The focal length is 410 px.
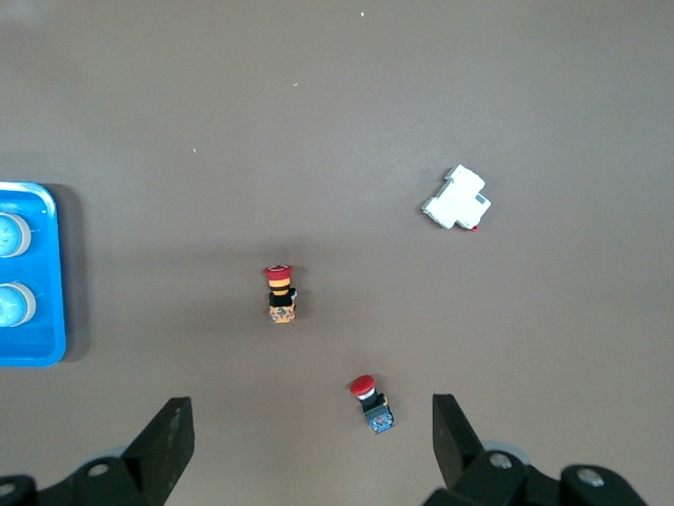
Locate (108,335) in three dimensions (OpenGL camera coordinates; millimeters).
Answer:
(-345, -121, -606)

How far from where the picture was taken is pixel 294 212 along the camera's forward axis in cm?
57.6

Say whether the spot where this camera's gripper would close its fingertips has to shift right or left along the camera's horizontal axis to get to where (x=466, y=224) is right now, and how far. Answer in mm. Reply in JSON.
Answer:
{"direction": "right", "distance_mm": 178}

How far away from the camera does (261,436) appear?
623 mm

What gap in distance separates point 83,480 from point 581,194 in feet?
2.061

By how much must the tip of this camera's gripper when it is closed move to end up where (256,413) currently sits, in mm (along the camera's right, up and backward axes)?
(-115, -182, -454)

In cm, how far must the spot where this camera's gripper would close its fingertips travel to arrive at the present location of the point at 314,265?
42.4

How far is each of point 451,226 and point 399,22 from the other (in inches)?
10.99

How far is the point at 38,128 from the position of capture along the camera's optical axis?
56.7 cm

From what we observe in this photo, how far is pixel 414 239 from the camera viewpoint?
0.577 metres

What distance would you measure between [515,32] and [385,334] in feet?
1.472

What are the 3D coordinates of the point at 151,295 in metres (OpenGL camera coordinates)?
(-0.277, -0.060, -0.596)

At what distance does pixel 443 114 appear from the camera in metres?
0.553

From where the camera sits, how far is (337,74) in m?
0.549

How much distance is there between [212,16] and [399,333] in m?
0.509

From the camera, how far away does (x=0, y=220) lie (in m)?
0.547

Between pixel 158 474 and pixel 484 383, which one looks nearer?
pixel 158 474

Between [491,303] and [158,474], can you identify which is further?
[491,303]

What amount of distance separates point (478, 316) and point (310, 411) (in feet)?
0.945

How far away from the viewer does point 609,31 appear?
20.99 inches

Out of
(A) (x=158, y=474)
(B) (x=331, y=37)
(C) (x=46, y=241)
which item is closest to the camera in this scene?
(A) (x=158, y=474)

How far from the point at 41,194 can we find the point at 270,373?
1.317 feet

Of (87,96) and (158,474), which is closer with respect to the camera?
(158,474)

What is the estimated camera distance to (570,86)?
54.4 cm

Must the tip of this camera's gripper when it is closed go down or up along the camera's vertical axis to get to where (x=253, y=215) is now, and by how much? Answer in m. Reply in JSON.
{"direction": "up", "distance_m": 0.115}

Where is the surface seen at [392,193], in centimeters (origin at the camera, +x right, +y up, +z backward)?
(7.4, 8.5, -56.9)

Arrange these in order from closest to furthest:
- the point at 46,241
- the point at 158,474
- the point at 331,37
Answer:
the point at 158,474
the point at 331,37
the point at 46,241
